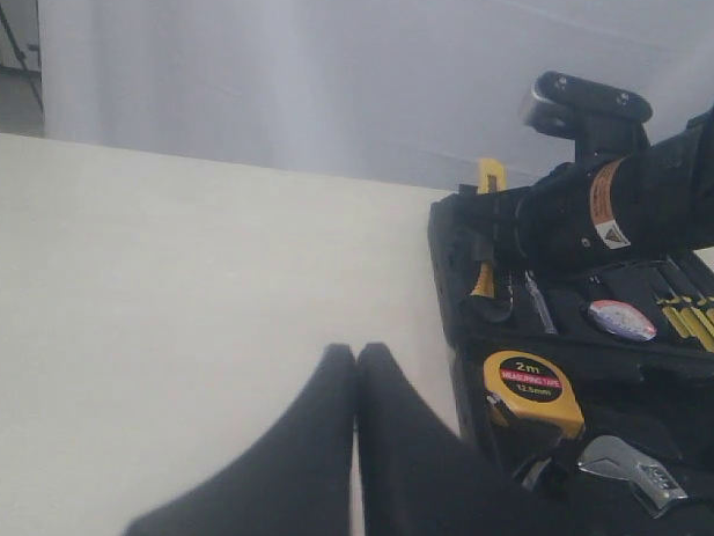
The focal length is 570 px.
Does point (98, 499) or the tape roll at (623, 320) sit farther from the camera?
tape roll at (623, 320)
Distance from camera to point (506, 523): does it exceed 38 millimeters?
Yes
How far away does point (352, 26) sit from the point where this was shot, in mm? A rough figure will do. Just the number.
890
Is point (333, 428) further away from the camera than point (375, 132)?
No
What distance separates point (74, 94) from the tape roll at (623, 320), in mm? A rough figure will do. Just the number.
906
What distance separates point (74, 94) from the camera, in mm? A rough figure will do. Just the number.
952
